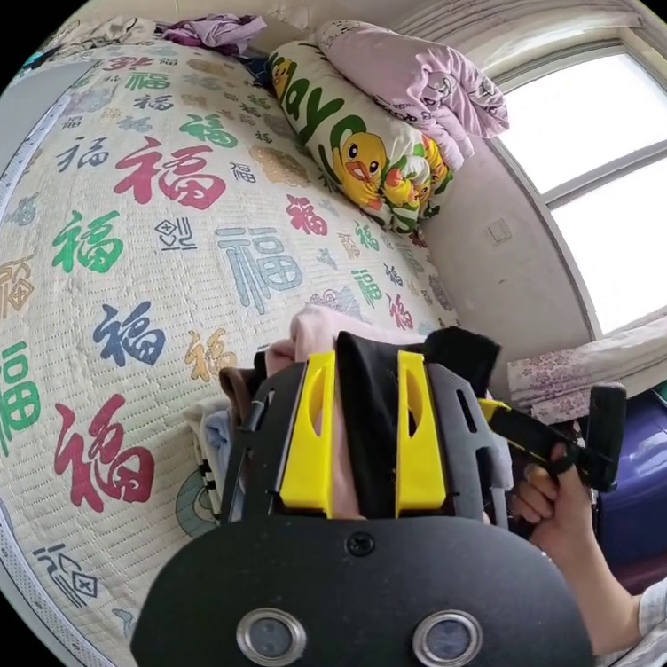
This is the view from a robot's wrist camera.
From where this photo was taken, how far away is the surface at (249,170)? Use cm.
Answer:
49.3
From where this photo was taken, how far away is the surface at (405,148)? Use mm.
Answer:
550
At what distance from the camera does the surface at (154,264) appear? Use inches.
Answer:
11.3
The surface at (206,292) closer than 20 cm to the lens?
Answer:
no
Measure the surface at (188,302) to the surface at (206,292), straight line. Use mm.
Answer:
32
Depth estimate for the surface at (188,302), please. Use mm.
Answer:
302
